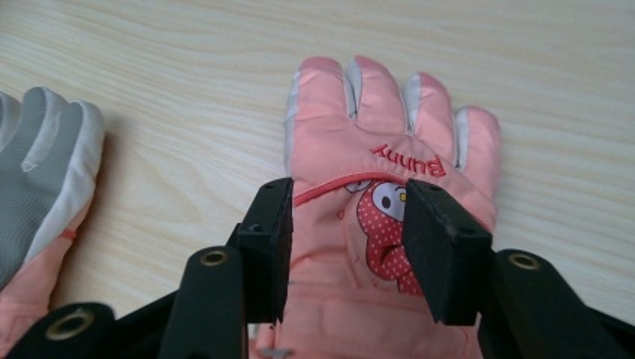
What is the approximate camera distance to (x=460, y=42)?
22.0cm

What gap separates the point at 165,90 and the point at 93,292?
0.142m

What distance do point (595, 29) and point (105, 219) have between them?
12.97 inches

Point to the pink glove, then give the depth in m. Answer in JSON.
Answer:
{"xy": [390, 225], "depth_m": 0.119}

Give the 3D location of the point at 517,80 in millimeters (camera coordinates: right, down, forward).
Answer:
(124, -61, 199)

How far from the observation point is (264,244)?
7.0cm

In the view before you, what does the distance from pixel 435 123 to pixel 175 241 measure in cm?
15.4

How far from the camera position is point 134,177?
20.6cm

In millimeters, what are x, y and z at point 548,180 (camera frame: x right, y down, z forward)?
(121, 1, 168)

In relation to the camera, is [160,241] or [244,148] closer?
[160,241]

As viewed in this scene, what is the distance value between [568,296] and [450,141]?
0.113m

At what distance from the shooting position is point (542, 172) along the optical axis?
17.1cm

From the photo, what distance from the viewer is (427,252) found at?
0.081 m

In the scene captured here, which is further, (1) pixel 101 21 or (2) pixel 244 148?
(1) pixel 101 21

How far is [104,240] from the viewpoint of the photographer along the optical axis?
0.188 m

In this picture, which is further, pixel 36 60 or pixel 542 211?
pixel 36 60

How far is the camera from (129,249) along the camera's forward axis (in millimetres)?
184

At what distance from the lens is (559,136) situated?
0.178m
